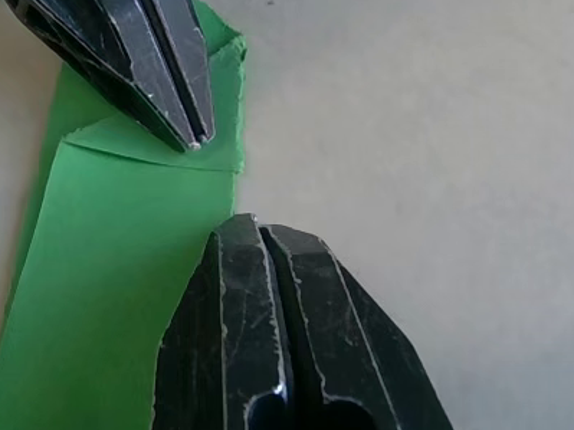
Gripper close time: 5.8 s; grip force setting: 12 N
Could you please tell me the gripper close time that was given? The gripper close time given is 5.8 s.
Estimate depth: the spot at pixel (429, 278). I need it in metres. Roughly 0.105m.
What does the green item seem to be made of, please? It seems to be made of paper or thin card.
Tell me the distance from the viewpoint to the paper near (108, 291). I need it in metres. Roughly 0.095m.
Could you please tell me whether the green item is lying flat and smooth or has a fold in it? It has a fold or overlapping flap across it near the top.
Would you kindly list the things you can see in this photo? I can see two dark, worn gripper fingers, a green paper-like item and a pale, plain surface.
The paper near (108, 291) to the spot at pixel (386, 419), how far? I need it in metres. Roughly 0.054m.
